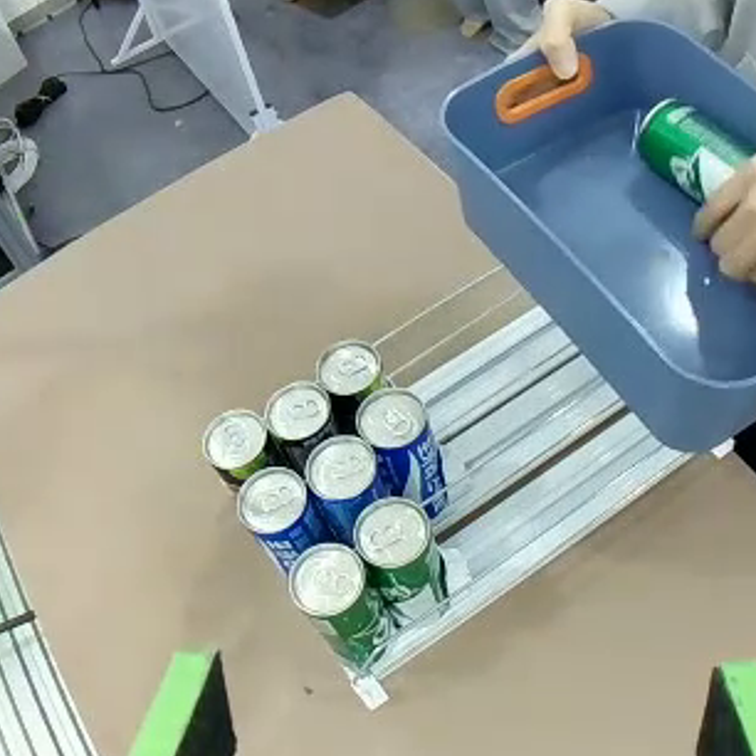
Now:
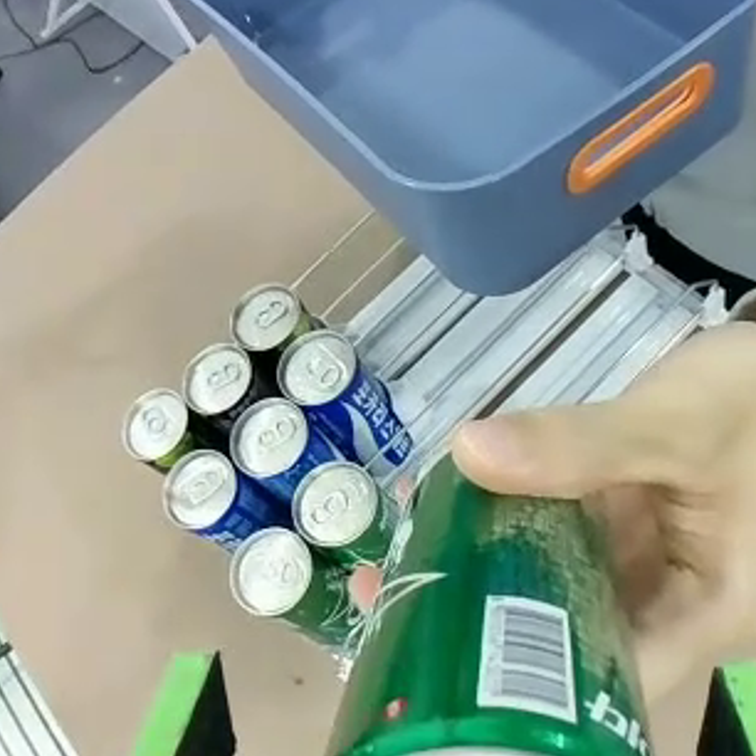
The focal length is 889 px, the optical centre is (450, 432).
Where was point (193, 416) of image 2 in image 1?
[271, 438]
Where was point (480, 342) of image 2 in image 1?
[518, 427]
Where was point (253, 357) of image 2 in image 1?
[333, 398]
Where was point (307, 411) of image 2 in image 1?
[377, 452]
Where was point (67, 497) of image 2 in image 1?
[116, 493]
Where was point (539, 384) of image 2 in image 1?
[561, 474]
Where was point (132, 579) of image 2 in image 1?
[166, 576]
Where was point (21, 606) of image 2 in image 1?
[54, 582]
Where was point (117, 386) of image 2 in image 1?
[188, 400]
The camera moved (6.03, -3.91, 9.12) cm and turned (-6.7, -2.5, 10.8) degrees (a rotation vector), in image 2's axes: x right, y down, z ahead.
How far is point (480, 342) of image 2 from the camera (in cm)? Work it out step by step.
Match in image 1: (518, 427)
Lens distortion: small
Without the rotation = (518, 427) rotated by (6.7, 2.5, -10.8) degrees = (546, 306)
Shift in x = 546 - 480 = 66 px
Pixels from centre = 546 - 450 = 96 px
Depth = (focal length * move right - pixels from centre * move ahead) / shift = (889 * 6.03 - 96 * 9.12) / 66 = (5360.67 - 875.52) / 66 = 4485.15 / 66 = 68.0 cm
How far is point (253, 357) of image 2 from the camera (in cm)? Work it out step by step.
Match in image 1: (333, 398)
Lens distortion: small
Without the rotation = (333, 398) rotated by (6.7, 2.5, -10.8) degrees = (357, 313)
Shift in x = 357 - 253 = 104 px
Pixels from centre = 357 - 450 = -93 px
Depth = (focal length * move right - pixels from centre * move ahead) / shift = (889 * 6.03 - (-93) * 9.12) / 104 = (5360.67 - (-848.16)) / 104 = 6208.83 / 104 = 59.7 cm
